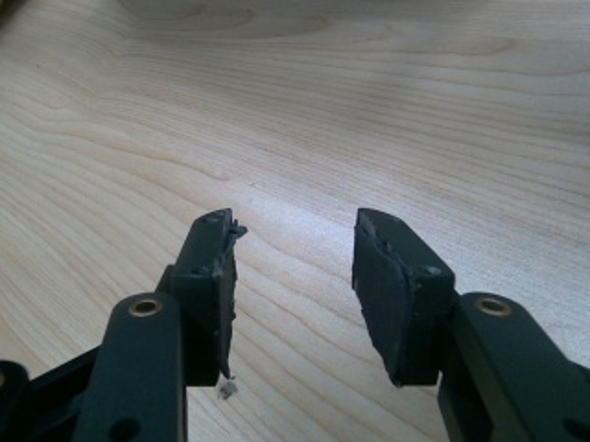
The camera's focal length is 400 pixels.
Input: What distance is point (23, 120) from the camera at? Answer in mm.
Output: It's roughly 270 mm from the lens.
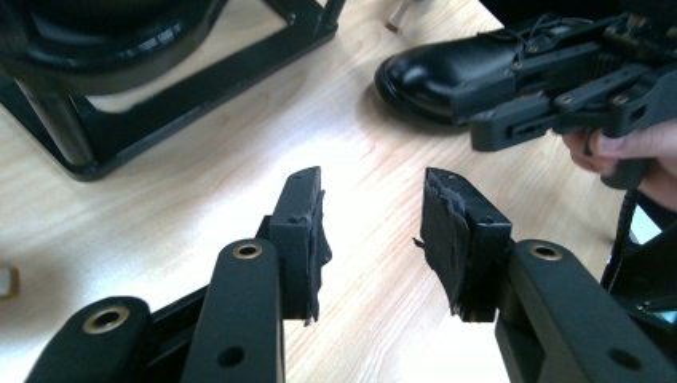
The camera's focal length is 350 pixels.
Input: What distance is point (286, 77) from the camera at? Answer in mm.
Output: It's roughly 312 mm from the lens.
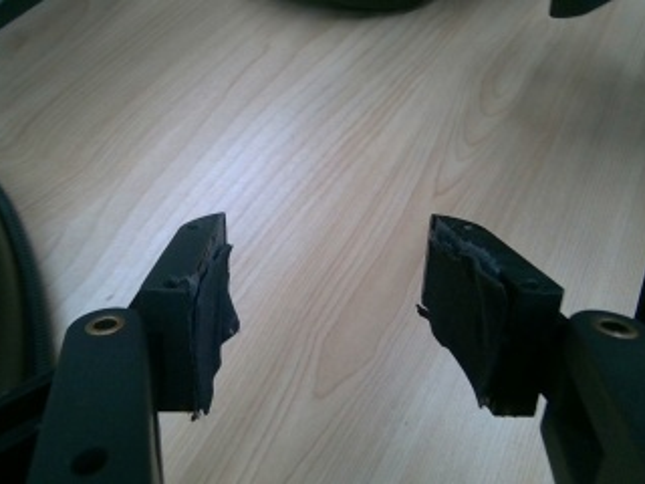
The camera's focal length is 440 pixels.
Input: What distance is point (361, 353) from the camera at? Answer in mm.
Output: It's roughly 200 mm from the lens.
